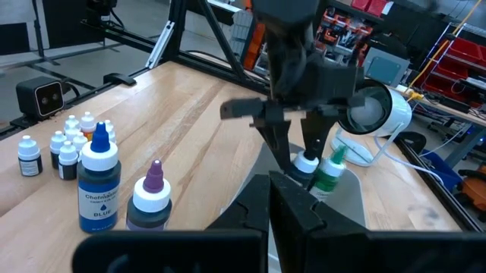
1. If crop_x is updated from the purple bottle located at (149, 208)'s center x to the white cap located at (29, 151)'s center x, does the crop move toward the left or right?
left
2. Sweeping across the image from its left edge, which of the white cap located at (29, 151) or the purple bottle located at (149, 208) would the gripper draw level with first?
the white cap
